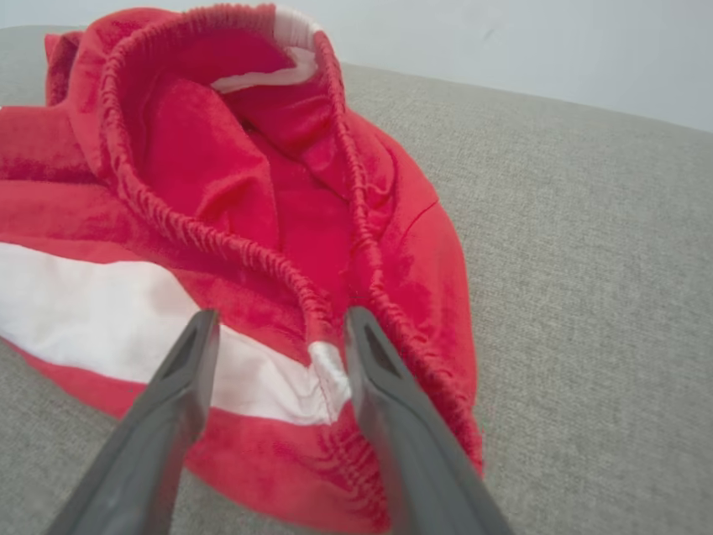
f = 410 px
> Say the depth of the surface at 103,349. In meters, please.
0.114 m
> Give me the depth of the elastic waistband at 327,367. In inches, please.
4.3 in
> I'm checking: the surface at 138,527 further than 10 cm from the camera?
no
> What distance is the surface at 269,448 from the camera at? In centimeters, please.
10.6 cm
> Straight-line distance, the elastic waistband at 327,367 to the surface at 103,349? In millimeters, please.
69 mm
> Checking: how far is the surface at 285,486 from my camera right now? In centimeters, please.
10.2 cm
